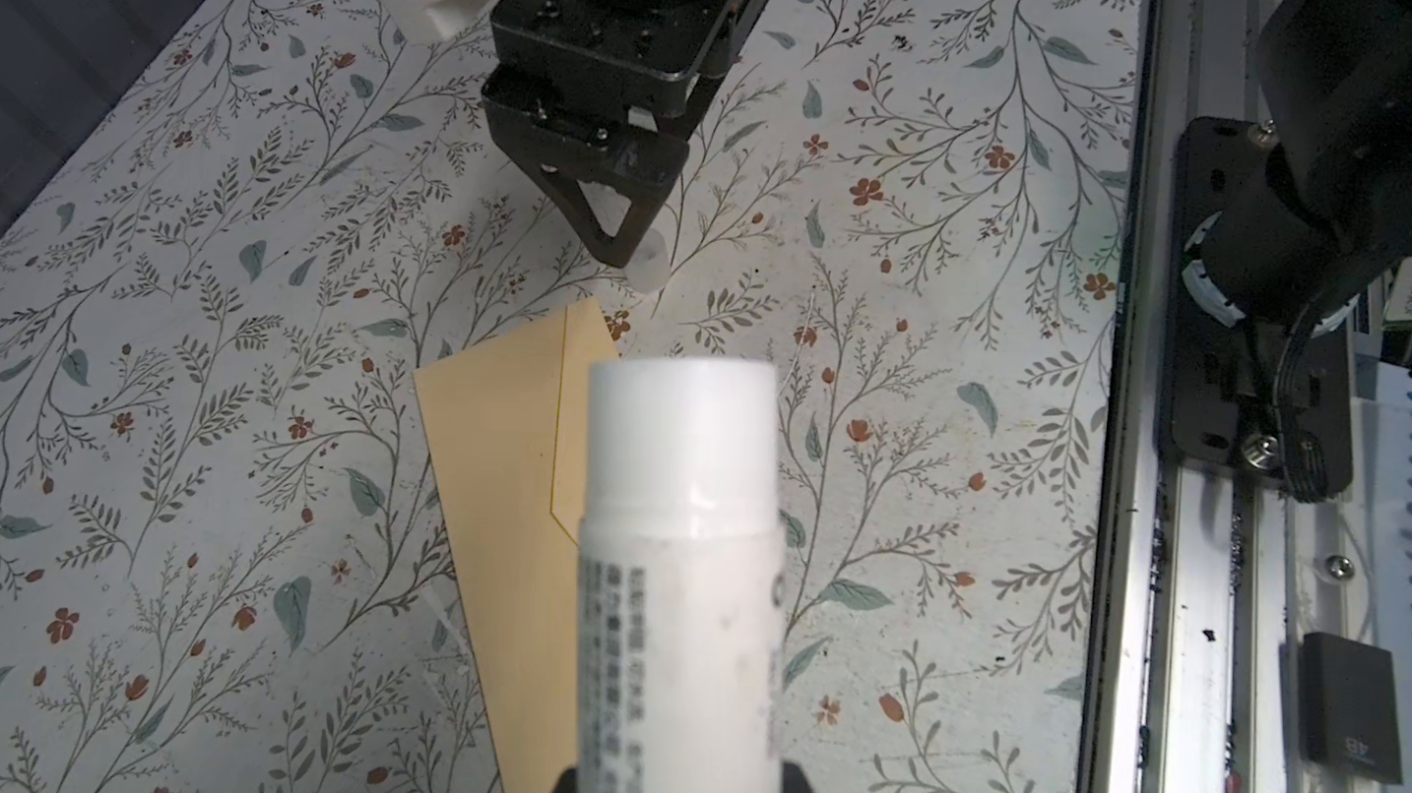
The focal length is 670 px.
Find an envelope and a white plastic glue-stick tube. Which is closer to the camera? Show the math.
Envelope: at (509, 395), depth: about 35.6 cm
White plastic glue-stick tube: at (679, 538), depth: about 6.7 cm
Depths: 6.7 < 35.6
Closer: white plastic glue-stick tube
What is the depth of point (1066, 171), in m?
0.371
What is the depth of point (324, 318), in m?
0.397
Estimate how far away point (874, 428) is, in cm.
32.4
